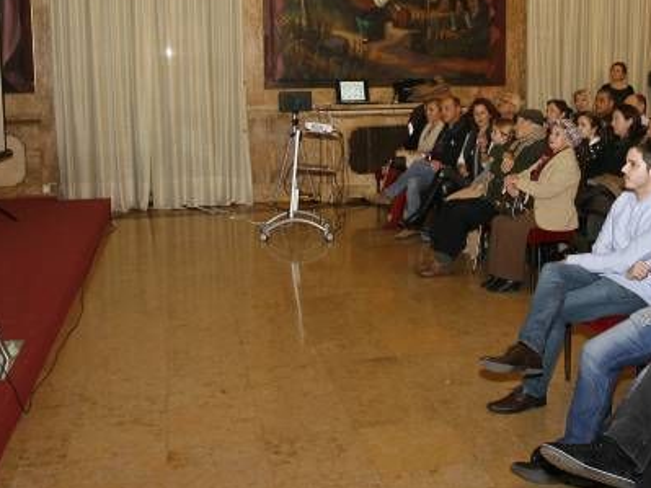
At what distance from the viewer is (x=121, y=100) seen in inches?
386

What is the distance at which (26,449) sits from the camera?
13.2 ft

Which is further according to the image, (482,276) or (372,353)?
(482,276)

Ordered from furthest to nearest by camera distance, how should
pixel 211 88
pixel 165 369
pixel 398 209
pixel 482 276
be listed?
pixel 211 88 → pixel 398 209 → pixel 482 276 → pixel 165 369

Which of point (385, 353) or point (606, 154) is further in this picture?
point (606, 154)

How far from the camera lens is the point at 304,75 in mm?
10125

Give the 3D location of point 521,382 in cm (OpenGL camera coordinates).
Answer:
(100, -70, -440)

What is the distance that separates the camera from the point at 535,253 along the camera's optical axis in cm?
632

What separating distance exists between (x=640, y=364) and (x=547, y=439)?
2.03 ft

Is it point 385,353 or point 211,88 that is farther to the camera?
point 211,88

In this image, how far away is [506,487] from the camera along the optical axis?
3.53 metres

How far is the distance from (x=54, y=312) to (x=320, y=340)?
1596 millimetres

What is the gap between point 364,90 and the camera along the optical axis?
10009 mm

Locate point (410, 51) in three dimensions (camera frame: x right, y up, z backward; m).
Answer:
(1.03, 2.34, -10.34)

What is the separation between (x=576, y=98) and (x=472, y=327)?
5377 mm

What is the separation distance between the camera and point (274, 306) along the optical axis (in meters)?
6.08

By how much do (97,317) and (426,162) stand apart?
3542 millimetres

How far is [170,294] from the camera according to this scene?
255 inches

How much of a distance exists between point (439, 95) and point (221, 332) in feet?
13.9

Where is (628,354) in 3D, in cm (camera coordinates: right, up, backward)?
(124, -45, -349)

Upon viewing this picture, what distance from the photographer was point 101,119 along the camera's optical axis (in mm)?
9802

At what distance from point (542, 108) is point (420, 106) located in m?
2.41

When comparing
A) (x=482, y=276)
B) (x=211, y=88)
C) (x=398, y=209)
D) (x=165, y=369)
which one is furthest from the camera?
(x=211, y=88)
